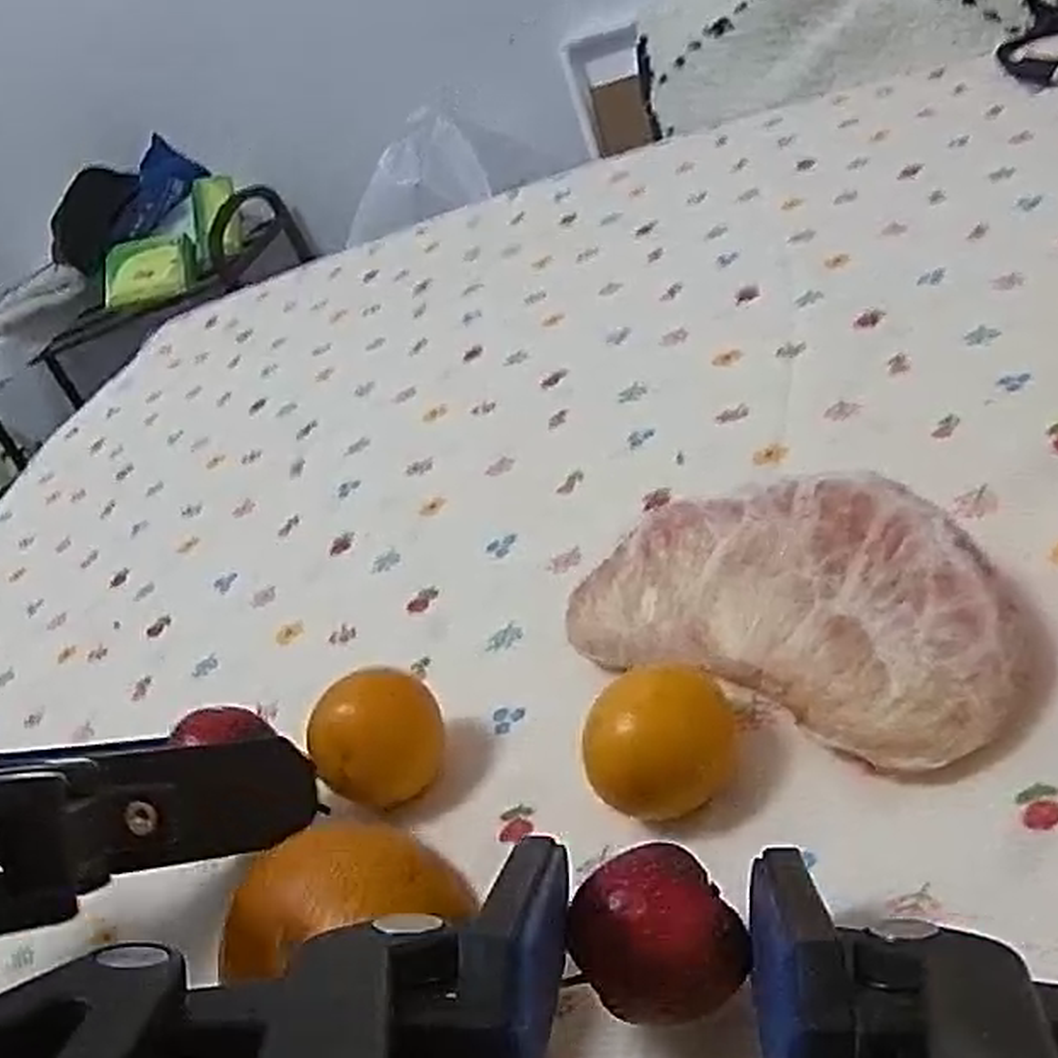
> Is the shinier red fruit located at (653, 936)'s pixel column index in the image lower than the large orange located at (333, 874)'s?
No
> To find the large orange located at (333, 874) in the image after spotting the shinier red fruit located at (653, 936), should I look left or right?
Left
